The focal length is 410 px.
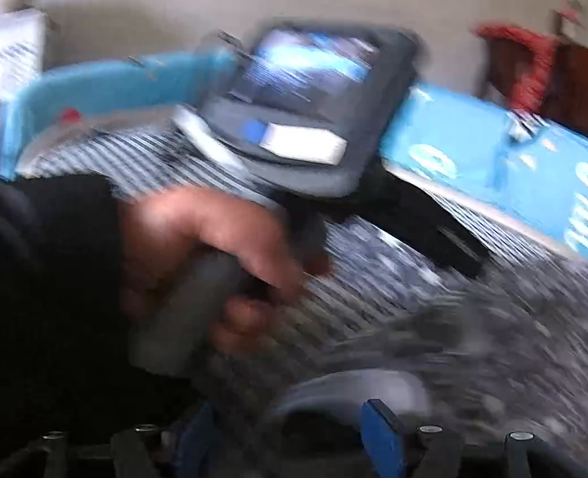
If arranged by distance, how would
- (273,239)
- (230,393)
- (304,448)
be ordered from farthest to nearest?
(230,393) → (304,448) → (273,239)

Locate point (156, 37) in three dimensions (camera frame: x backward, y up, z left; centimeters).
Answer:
(-127.9, 71.3, 45.8)

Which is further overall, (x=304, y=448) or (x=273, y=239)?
(x=304, y=448)

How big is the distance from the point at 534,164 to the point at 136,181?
0.61 metres

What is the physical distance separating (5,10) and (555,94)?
6.220ft

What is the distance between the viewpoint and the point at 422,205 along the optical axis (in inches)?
8.05

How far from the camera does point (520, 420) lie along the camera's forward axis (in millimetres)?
256

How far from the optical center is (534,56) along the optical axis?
1414 millimetres

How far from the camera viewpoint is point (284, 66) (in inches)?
7.28

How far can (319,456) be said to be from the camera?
0.23 meters

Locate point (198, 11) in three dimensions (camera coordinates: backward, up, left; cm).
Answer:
(-130.2, 81.6, 32.1)

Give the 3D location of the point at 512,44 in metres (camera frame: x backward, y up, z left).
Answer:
(-1.511, 0.887, -0.933)

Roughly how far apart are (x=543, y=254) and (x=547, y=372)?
0.648 ft

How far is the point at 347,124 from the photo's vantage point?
0.522 feet

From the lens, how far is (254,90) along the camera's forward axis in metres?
0.19

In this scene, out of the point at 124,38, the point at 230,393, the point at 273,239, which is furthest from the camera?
the point at 124,38

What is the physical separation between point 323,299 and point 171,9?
1.30m

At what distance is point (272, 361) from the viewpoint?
315mm

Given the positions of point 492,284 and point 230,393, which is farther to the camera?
point 492,284

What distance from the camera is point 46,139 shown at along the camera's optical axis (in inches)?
27.73

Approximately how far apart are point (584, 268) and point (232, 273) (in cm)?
46.1

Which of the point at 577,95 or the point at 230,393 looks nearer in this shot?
the point at 230,393

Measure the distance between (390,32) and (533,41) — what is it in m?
1.71
